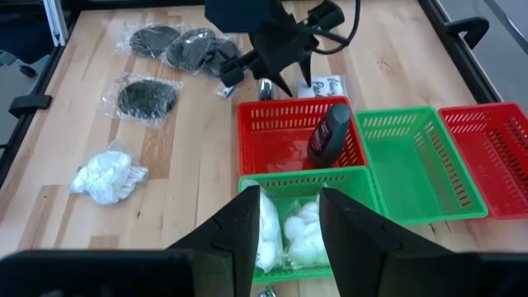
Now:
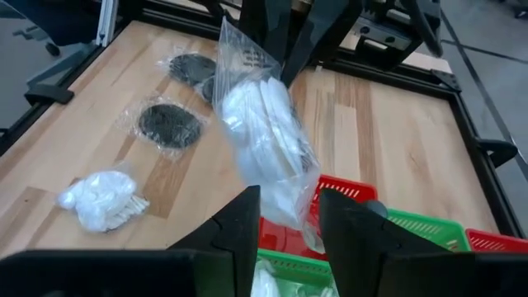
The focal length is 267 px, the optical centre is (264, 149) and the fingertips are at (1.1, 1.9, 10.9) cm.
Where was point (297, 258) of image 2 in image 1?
[293, 174]
